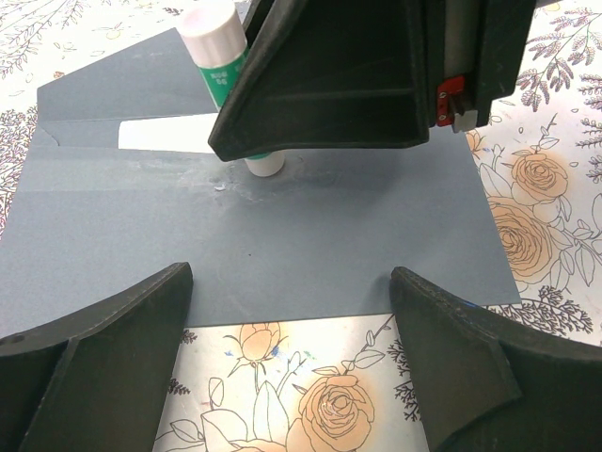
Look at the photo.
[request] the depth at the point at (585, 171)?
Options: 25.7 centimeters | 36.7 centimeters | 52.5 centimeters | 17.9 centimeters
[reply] 17.9 centimeters
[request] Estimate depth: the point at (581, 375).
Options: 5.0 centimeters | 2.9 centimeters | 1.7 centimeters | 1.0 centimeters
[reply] 5.0 centimeters
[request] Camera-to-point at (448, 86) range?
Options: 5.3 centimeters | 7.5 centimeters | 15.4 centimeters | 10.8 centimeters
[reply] 10.8 centimeters
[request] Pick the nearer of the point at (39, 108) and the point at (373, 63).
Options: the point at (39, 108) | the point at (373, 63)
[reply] the point at (373, 63)
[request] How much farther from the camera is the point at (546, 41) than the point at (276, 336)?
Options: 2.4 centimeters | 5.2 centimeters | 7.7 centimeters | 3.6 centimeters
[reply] 7.7 centimeters
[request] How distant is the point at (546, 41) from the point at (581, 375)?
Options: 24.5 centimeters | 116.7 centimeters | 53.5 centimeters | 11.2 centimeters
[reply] 24.5 centimeters
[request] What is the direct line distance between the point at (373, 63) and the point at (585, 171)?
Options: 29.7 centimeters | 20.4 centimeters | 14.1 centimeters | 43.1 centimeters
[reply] 14.1 centimeters
